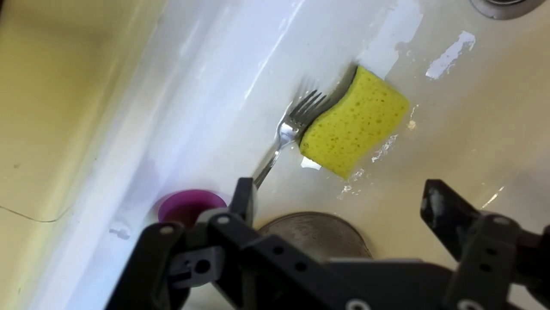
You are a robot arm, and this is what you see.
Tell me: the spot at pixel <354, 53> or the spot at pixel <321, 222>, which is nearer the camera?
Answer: the spot at pixel <354, 53>
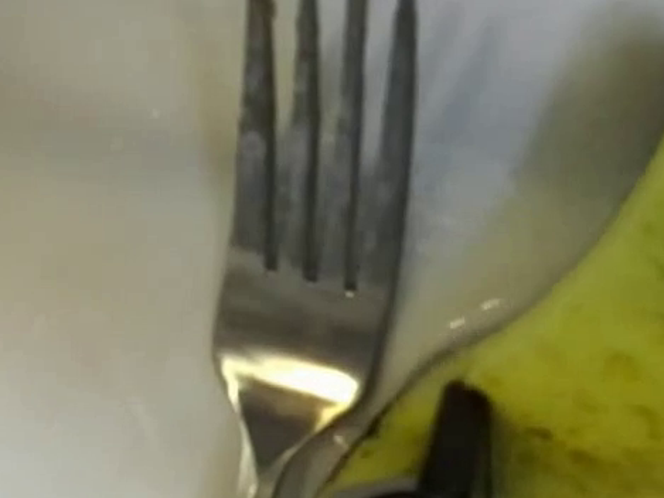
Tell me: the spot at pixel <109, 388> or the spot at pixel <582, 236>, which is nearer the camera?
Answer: the spot at pixel <582, 236>
